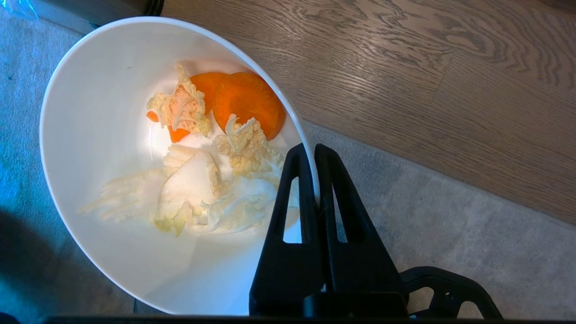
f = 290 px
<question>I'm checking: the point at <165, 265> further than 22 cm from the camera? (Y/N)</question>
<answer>N</answer>
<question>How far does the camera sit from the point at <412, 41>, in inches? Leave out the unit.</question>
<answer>26.4</answer>
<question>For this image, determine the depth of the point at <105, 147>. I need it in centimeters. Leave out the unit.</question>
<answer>13.8</answer>
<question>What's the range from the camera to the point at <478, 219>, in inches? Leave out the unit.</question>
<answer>28.0</answer>
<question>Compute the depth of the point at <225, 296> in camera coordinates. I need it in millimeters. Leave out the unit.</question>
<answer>134</answer>
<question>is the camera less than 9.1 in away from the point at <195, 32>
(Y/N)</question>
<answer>Y</answer>
